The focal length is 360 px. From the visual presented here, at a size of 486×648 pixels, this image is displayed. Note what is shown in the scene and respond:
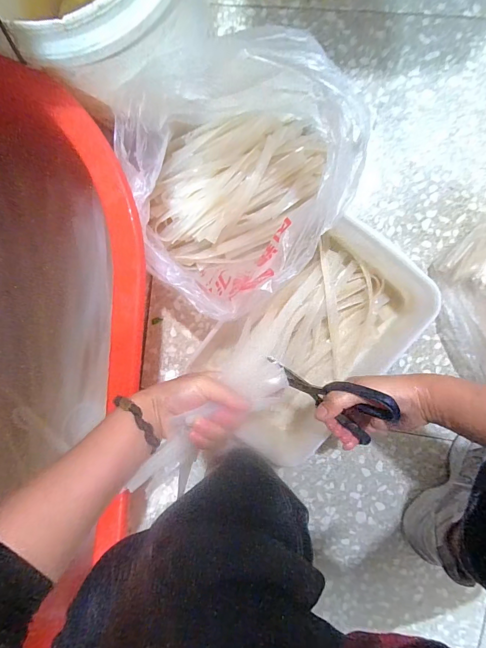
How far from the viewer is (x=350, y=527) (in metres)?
0.580

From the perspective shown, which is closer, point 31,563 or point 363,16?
point 31,563

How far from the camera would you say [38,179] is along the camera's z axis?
518 millimetres

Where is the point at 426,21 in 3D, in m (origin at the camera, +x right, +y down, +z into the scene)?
(0.263, -0.433, 0.508)

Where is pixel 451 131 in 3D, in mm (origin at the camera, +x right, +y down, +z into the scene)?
(302, -279, 514)

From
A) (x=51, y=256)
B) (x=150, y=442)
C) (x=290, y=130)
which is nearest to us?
(x=150, y=442)

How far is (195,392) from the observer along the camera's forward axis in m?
0.371

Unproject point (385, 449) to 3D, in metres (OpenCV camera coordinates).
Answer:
(0.227, 0.200, 0.566)

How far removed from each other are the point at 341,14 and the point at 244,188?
0.305m

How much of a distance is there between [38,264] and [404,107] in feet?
1.956

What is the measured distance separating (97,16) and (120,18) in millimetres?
21

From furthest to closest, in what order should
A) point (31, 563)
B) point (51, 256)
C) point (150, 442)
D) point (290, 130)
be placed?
point (51, 256) → point (290, 130) → point (150, 442) → point (31, 563)

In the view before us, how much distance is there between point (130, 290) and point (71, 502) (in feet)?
0.689

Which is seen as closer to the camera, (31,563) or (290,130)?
(31,563)

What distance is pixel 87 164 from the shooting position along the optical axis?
0.384m

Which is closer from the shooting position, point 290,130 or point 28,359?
point 290,130

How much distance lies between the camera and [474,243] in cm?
48.3

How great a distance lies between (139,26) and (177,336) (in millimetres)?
392

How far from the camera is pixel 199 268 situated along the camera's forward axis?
1.811 ft

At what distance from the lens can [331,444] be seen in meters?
0.574

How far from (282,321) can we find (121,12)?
0.388 meters

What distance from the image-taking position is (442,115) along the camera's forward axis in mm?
513

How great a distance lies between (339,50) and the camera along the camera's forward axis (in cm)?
52.3
